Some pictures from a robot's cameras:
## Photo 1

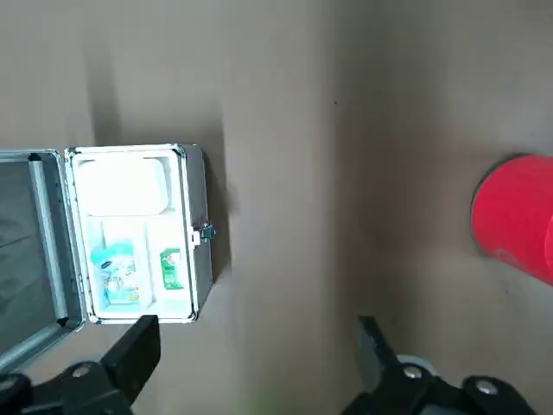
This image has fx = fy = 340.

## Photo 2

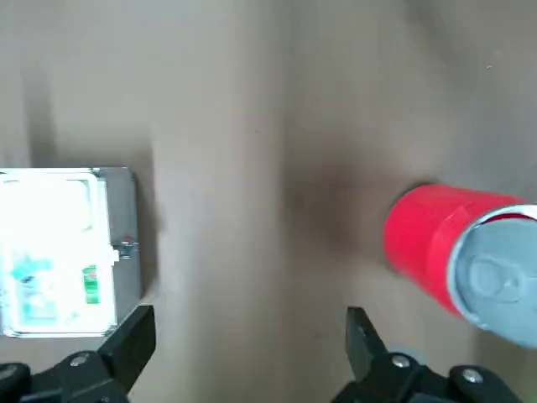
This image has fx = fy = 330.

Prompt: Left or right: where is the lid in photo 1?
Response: Left.

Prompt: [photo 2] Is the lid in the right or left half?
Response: Right.

